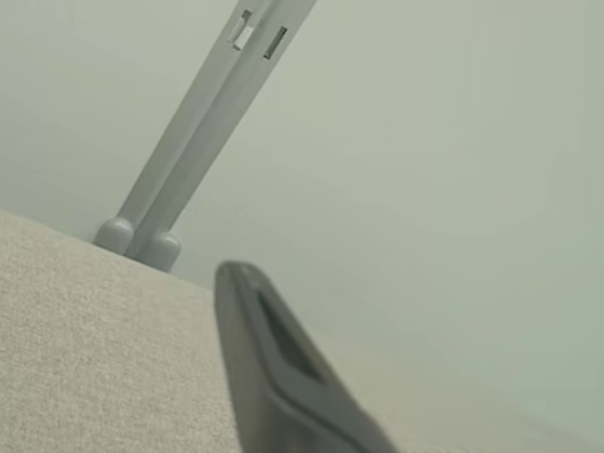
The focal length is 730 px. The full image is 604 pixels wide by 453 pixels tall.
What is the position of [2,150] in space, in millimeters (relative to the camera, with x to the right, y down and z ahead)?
(-292, -80, 687)

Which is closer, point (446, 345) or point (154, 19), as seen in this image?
point (154, 19)

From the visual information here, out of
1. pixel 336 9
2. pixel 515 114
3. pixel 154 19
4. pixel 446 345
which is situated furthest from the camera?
pixel 446 345

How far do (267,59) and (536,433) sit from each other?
1.317ft

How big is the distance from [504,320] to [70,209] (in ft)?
1.907

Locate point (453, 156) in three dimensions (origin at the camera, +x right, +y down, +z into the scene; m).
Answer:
(0.156, -0.076, 0.884)

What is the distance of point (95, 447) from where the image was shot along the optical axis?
0.285 m

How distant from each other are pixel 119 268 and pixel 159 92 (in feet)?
1.062

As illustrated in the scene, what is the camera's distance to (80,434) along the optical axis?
284 mm

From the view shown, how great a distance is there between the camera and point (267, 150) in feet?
2.636

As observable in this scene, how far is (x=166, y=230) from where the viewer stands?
80.7cm

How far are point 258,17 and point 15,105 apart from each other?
0.815ft

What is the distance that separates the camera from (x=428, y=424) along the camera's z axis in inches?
20.00

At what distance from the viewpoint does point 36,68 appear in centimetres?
66.0

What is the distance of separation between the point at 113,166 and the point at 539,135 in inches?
18.26

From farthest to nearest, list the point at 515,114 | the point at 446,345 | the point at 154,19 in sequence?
the point at 446,345
the point at 515,114
the point at 154,19

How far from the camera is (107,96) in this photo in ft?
2.303

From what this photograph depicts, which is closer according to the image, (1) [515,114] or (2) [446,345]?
(1) [515,114]

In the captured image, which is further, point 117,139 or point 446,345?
point 446,345

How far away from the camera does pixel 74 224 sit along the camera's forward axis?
2.495 feet

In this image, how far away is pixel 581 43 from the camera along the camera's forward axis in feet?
2.823

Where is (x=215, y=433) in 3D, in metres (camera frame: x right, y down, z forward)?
(-0.039, 0.098, 0.346)

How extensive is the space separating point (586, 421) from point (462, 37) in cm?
65.4
